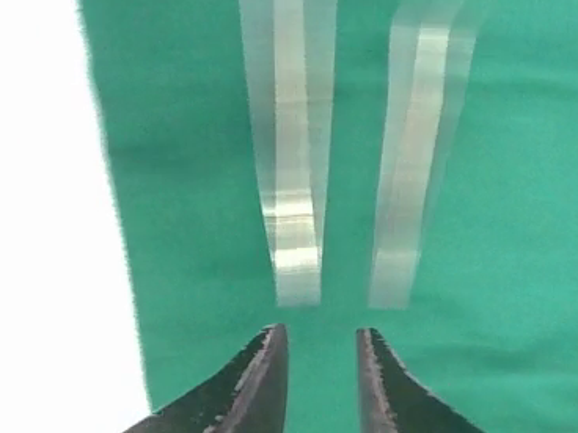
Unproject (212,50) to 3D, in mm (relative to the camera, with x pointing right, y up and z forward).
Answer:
(-24, 53, 206)

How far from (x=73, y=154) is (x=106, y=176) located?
12 mm

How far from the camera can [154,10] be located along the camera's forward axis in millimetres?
199

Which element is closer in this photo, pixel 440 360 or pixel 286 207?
pixel 286 207

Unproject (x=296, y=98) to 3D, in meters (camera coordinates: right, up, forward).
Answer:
(0.003, 0.040, 0.216)

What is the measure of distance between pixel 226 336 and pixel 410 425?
0.165 meters

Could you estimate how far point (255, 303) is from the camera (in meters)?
0.239

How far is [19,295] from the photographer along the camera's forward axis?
8.75 inches

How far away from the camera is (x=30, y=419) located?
23.9 cm

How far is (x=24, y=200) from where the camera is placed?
21.2 centimetres

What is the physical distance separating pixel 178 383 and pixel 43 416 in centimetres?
5.2

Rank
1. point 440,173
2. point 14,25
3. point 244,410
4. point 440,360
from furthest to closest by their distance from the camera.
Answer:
point 440,360
point 440,173
point 14,25
point 244,410

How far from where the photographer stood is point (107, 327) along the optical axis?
9.15 inches

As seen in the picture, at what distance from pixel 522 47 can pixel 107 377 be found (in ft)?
0.654

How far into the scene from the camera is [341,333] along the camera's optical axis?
250 millimetres

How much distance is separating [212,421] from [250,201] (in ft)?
0.468

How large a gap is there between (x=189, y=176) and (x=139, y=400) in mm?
94

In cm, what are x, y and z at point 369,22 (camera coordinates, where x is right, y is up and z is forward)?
(2.8, 6.5, 21.2)

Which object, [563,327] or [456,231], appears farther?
[563,327]

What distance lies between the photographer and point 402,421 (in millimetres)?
84

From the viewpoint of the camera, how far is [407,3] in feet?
0.698

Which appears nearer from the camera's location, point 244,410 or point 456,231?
point 244,410

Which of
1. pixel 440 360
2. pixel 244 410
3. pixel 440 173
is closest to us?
pixel 244 410
